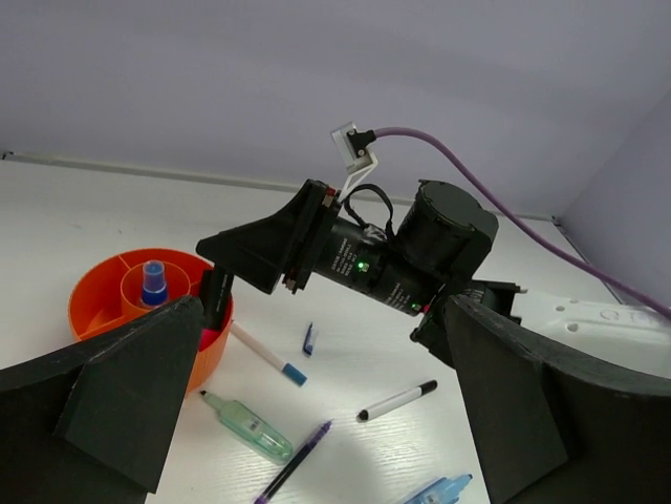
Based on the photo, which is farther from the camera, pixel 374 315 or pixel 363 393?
pixel 374 315

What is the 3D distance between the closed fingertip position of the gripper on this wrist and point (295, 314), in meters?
0.41

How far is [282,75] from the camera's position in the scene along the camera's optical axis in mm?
646

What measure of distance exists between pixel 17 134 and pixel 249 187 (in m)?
0.36

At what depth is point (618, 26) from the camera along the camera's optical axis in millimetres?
698

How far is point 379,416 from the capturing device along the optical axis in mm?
487

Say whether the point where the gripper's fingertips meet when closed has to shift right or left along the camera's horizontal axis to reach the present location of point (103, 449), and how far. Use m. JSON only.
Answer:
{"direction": "left", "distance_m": 0.046}

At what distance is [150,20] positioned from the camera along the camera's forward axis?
1.825ft

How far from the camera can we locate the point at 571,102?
31.17 inches

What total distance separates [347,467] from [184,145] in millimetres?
562

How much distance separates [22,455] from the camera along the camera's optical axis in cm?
6.7

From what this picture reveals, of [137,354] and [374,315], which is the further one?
[374,315]

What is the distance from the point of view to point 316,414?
1.529 feet

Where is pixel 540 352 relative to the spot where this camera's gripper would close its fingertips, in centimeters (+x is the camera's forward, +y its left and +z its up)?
(-6.0, -5.0, -0.5)

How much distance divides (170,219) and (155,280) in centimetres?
28.5

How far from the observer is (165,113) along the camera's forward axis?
652 millimetres

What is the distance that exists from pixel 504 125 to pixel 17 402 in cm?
87.2

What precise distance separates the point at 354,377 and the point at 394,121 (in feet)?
1.53

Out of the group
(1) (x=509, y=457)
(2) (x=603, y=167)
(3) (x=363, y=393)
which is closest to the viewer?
(1) (x=509, y=457)

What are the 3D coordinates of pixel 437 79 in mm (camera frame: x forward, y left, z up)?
(703, -171, 308)

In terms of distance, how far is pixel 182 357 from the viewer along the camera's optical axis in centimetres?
13.3

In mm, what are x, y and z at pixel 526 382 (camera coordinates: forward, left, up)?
(88, -40, -27)

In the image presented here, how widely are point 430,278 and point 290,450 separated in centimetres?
23.6

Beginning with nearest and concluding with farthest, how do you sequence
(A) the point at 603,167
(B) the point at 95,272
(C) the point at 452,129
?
(B) the point at 95,272 → (C) the point at 452,129 → (A) the point at 603,167

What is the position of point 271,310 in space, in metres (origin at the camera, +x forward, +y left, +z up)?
(0.549, 0.090, -0.070)

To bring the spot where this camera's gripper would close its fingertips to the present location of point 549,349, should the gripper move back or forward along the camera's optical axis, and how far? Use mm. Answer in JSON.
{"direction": "back", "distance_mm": 57}

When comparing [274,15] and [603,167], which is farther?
[603,167]
